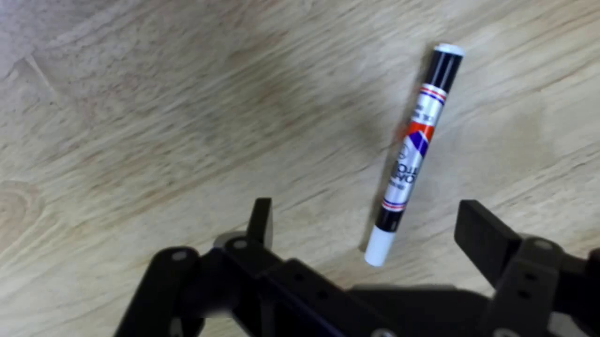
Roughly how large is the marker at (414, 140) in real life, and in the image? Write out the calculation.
Physical size ≈ 14.9 cm
Opposite edges: (368, 263), (451, 45)
Apparent size = √((451 − 368)² + (263 − 45)²) = 233 px
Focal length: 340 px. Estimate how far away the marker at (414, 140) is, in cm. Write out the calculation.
Distance = focal length × physical size / apparent size = 340 × 14.9 / 233 = 21.7 cm
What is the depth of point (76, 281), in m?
0.246
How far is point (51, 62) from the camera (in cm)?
19.0
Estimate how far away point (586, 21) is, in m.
0.195
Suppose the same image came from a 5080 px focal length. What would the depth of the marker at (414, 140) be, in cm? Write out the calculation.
Distance = focal length × physical size / apparent size = 5080 × 14.9 / 233 = 324.9 cm
